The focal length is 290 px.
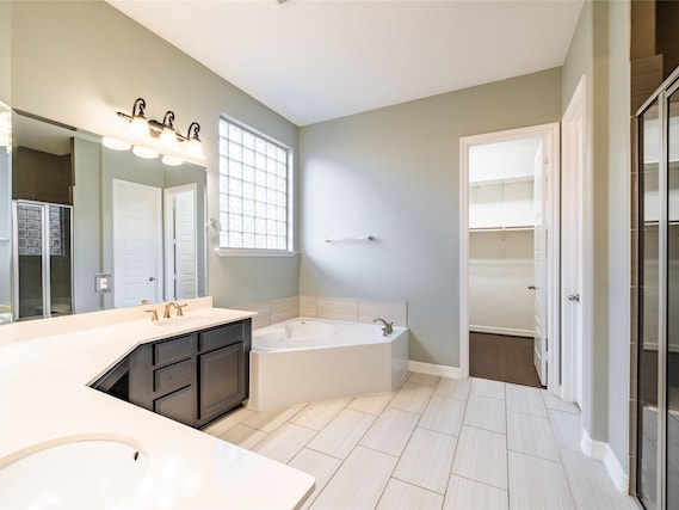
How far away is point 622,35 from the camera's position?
145cm

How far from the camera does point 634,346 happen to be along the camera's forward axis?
4.40 feet

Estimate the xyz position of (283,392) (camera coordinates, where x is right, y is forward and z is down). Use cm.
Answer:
(-44, 230, 108)

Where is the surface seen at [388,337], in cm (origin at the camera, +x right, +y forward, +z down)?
(46, 269, 77)

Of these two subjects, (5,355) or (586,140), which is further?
(586,140)

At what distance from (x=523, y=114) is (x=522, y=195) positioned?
202cm

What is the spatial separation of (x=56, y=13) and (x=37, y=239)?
1.31 metres

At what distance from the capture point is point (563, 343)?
2301 millimetres

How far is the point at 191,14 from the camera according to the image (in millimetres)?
1992

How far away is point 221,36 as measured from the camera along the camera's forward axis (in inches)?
86.1

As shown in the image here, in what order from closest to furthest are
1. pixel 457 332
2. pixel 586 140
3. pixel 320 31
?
pixel 586 140
pixel 320 31
pixel 457 332

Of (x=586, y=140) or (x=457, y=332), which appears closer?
(x=586, y=140)

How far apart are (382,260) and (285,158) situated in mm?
1738

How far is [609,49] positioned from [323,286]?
296 cm

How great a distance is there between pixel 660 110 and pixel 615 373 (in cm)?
128

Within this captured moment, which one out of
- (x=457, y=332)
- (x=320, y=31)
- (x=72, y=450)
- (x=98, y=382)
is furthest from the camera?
(x=457, y=332)

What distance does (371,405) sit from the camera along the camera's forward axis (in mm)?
2316

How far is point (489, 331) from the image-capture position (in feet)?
14.5

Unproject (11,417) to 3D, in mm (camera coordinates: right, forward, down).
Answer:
(-907, 816, 449)

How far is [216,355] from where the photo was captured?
2.03m

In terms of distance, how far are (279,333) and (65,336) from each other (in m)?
1.67

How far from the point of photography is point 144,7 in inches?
76.3

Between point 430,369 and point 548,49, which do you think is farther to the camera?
point 430,369
